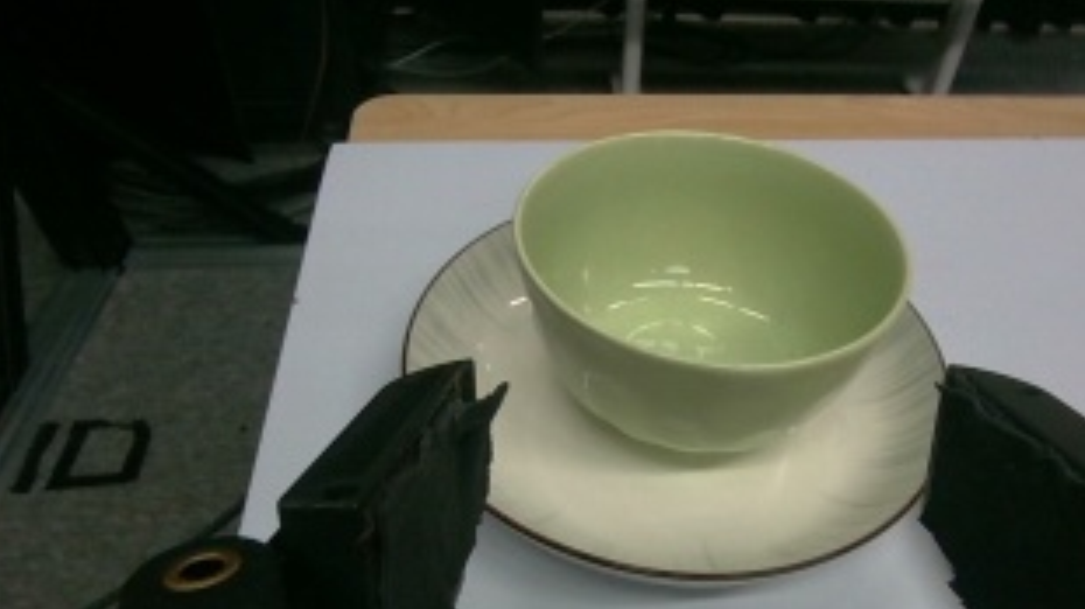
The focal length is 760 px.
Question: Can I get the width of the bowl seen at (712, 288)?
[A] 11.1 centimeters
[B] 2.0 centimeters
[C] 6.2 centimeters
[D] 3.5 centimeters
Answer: A

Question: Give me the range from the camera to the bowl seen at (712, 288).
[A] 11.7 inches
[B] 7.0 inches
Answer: A

